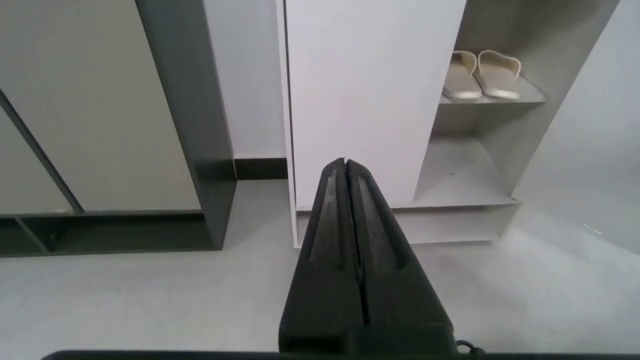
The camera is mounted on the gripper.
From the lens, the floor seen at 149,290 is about 66.9 cm away.
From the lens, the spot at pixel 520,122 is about 65.3 cm away.
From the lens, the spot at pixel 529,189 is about 64.0 cm away.
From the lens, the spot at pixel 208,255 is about 72.8 cm away.
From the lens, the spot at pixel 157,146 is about 54.3 cm away.
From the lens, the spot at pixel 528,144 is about 62.4 cm away.
